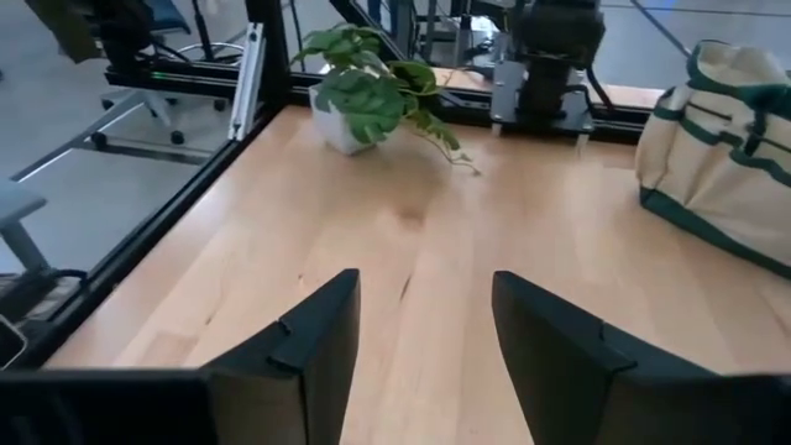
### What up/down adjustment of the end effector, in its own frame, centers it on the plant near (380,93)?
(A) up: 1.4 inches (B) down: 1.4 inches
A

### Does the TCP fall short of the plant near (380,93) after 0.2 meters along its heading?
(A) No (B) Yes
B

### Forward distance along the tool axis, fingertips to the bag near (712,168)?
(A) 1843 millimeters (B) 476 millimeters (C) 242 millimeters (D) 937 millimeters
C

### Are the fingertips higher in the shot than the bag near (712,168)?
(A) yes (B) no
B

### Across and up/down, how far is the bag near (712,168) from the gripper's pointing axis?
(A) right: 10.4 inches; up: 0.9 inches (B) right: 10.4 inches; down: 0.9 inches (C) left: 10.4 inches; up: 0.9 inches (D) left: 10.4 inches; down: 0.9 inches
B

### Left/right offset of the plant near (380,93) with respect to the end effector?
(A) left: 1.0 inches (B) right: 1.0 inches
A

